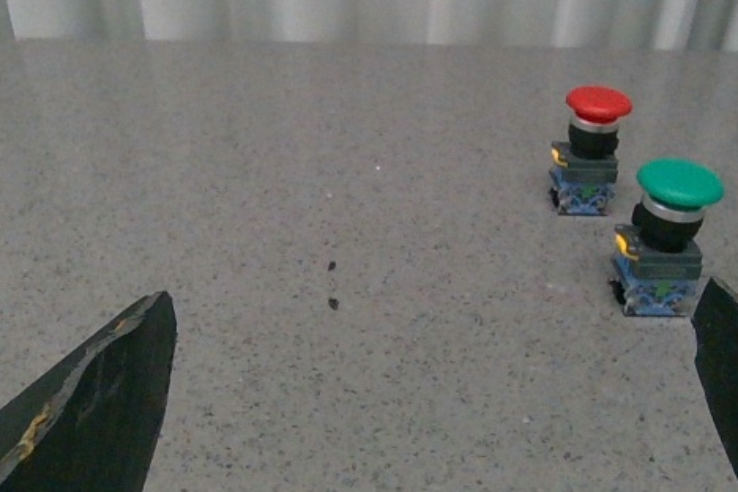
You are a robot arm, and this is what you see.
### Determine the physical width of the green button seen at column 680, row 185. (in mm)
Approximately 36 mm.

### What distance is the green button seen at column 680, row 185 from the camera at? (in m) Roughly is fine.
I'd say 0.29 m.

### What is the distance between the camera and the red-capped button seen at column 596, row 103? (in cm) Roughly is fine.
Its depth is about 37 cm.

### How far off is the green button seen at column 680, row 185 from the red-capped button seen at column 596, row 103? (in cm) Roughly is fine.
~9 cm

